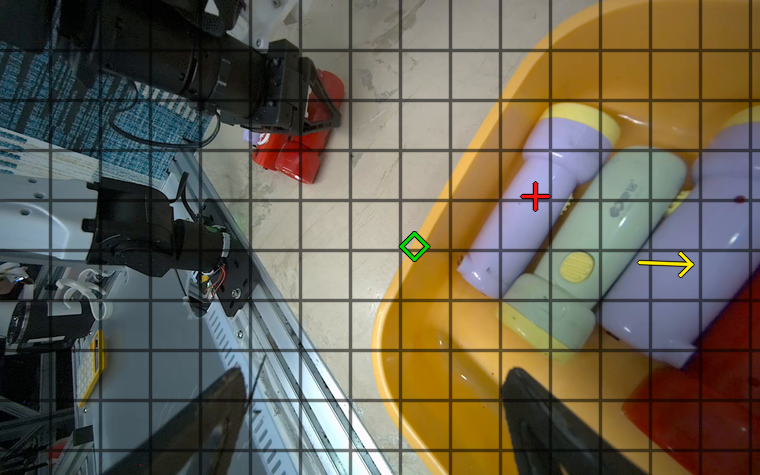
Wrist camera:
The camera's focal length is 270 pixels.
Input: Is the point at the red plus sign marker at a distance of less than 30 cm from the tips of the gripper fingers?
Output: Yes
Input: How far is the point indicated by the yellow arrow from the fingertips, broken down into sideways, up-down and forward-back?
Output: Right by 15.1 cm, up by 1.9 cm, forward by 4.7 cm
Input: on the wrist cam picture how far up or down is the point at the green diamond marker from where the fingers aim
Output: Up by 0.7 cm
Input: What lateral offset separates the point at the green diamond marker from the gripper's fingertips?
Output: Right by 2.4 cm
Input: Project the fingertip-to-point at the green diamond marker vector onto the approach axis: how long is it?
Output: 8.6 cm
